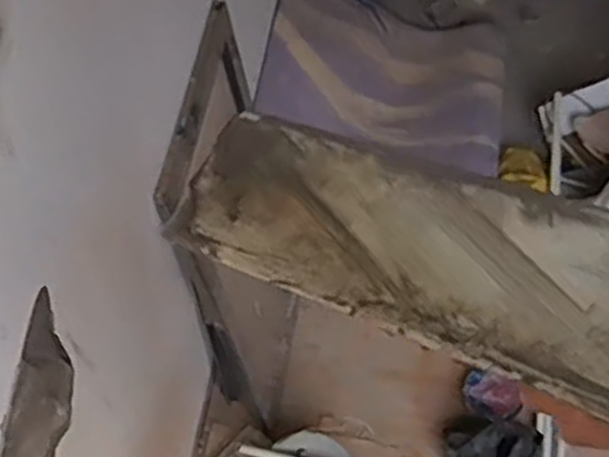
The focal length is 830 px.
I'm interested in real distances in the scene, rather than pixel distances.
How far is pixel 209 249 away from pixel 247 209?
27mm

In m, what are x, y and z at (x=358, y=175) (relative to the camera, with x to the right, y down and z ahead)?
(0.024, -0.023, 0.388)

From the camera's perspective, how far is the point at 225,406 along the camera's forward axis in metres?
2.50

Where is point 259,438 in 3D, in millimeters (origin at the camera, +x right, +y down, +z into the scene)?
(-138, 643, 2491)

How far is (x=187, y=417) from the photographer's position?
2.48 meters

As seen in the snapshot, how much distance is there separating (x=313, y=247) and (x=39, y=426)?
0.510 feet

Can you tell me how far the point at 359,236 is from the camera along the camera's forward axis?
367 millimetres

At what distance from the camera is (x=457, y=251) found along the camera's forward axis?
368mm

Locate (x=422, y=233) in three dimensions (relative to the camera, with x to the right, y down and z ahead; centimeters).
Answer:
(5.1, 0.3, 37.1)

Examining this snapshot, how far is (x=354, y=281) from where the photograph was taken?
1.158 feet

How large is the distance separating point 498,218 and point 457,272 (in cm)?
3.8

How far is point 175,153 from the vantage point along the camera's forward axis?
1766 mm

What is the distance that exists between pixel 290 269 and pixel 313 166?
0.06 meters

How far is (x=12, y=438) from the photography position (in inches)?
14.40

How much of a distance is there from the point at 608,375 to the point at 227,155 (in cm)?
18.8

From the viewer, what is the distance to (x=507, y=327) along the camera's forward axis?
343 mm

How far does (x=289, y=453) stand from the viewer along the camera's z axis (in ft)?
7.99
